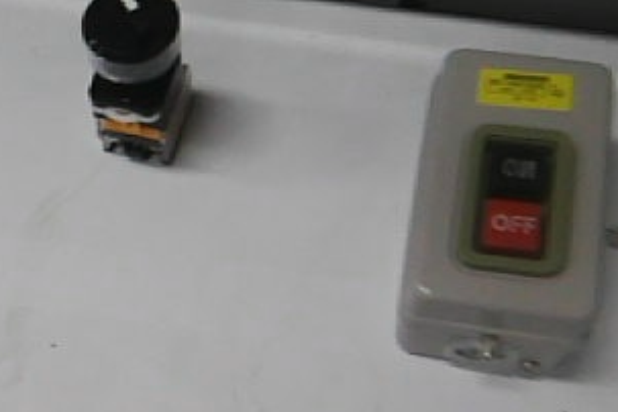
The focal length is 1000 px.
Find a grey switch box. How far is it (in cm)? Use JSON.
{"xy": [504, 229], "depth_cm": 31.7}
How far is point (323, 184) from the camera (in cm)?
39.0
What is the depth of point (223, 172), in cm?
39.6
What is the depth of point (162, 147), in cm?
38.9
